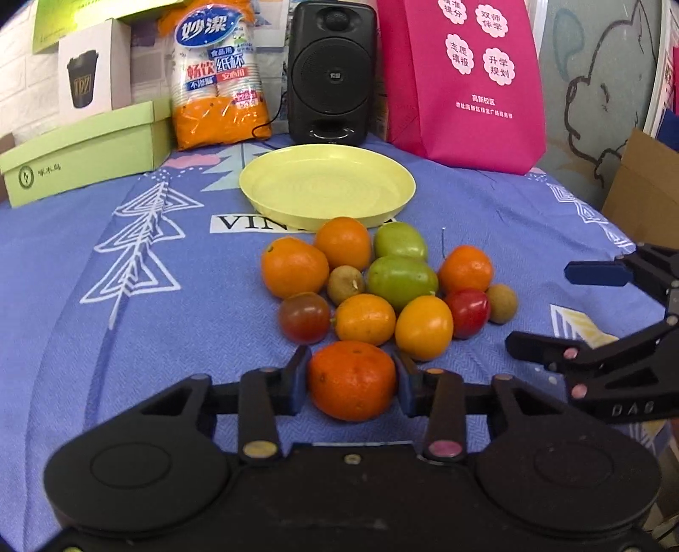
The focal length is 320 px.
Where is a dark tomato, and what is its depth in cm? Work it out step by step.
Position in the image: (304, 317)
Opposite edges: (278, 318), (332, 318)
Span in pixels = 332 − 278 = 54 px
True span ≈ 3.0 cm
Depth = focal length × true span ÷ span in pixels = 320 × 3.0 ÷ 54 = 17.8 cm
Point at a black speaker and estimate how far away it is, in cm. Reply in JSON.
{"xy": [333, 72], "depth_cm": 37.4}
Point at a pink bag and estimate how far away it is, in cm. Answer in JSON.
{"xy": [467, 77], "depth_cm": 39.9}
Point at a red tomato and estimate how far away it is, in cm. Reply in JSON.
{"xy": [467, 312], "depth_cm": 17.4}
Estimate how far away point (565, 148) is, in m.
0.745
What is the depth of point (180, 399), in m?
0.078
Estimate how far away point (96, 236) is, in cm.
22.3
